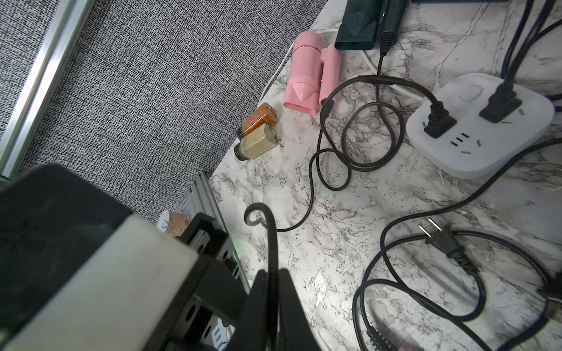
<question>Is the white power strip at [493, 143] to your left, gripper-wise?</question>
<answer>No</answer>
<question>Which way should the end effector shift to line up with the loose two-pin plug at [443, 240], left or right? Tell me briefly.</question>
<answer>For the loose two-pin plug at [443, 240], it's right.</answer>
<question>As the gripper's camera sees it, which way, up or down, to aim at the white power strip at [493, 143]? Tell me briefly.</question>
<answer>It has to go up to point at the white power strip at [493, 143].</answer>
